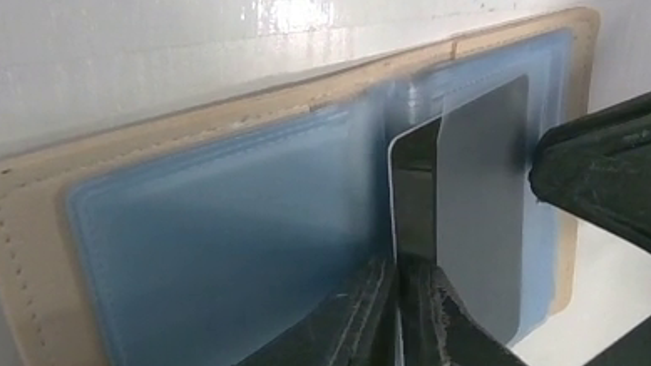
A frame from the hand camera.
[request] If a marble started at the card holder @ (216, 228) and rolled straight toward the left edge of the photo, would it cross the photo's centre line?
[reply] No.
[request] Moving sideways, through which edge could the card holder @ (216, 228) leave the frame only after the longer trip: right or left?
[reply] Right.
